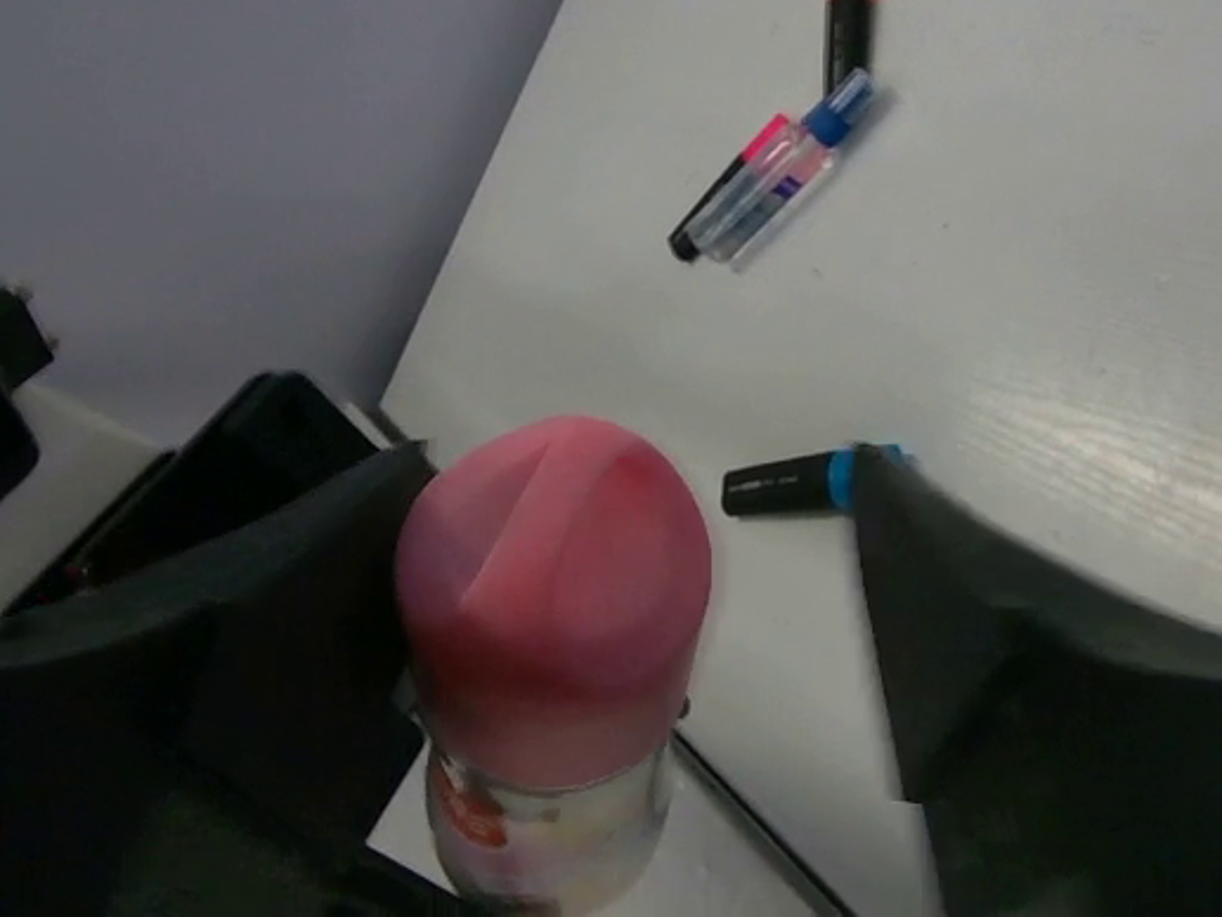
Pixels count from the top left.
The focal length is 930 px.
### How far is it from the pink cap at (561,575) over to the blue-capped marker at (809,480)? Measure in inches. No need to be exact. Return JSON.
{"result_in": 13}

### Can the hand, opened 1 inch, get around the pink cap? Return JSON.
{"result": false}

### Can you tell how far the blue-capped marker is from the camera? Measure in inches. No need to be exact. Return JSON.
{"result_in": 17}

